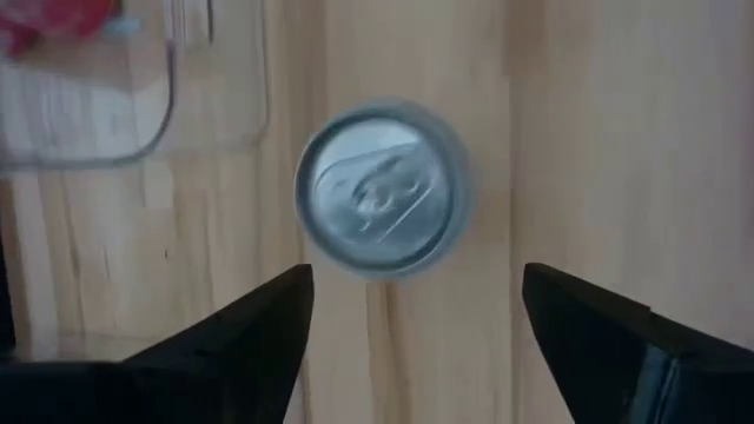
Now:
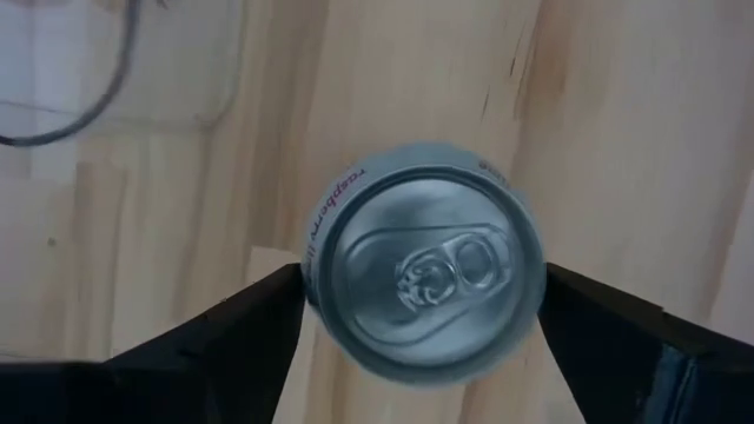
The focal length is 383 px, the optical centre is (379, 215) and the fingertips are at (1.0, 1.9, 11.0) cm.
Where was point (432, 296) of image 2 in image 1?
[379, 205]
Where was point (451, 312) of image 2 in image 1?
[394, 218]
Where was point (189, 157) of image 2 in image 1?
[246, 168]
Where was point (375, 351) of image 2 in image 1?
[350, 256]
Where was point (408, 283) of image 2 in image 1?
[361, 198]
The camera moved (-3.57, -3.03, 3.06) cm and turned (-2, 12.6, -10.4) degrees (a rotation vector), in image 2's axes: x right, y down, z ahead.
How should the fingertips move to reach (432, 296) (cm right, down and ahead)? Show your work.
Match in image 1: (379, 205)
Lens distortion: small
With the camera's turn undone = (379, 205) rotated by (2, -12.6, 10.4) degrees = (297, 184)
Disparity in x = 297 - 432 = -135 px
Pixels from centre = 297 - 379 = -82 px
Depth = (focal length * move right - pixels from centre * move ahead) / disparity = (383 * (-3.57) - (-82) * 3.06) / (-135) = (-1367.31 - (-250.92)) / (-135) = -1116.39 / (-135) = 8.3 cm
Right of the camera = (x - centre x) * depth / focal length = (432 - 379) * 8.3 / 383 = 1.1 cm
Down from the camera = (y - centre y) * depth / focal length = (296 - 215) * 8.3 / 383 = 1.8 cm
Offset = (right, down, depth) - fingertips = (1.1, 1.8, 8.3) - (1.0, 1.9, 11.0) = (0.1, -0.1, -2.7) cm
Would the fingertips close on that exact spot? maybe
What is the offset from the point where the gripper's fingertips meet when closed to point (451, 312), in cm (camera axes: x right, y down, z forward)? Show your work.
Match in image 1: (394, 218)
Lens distortion: small
With the camera's turn undone = (394, 218) rotated by (2, -12.6, 10.4) degrees = (310, 200)
Disparity in x = 310 - 451 = -141 px
Pixels from centre = 310 - 379 = -69 px
Depth = (focal length * move right - pixels from centre * move ahead) / disparity = (383 * (-3.57) - (-69) * 3.06) / (-141) = (-1367.31 - (-211.14)) / (-141) = -1156.17 / (-141) = 8.2 cm
Right of the camera = (x - centre x) * depth / focal length = (451 - 379) * 8.2 / 383 = 1.5 cm
Down from the camera = (y - centre y) * depth / focal length = (312 - 215) * 8.2 / 383 = 2.1 cm
Offset = (right, down, depth) - fingertips = (1.5, 2.1, 8.2) - (1.0, 1.9, 11.0) = (0.5, 0.2, -2.8) cm
Would the fingertips close on that exact spot? maybe
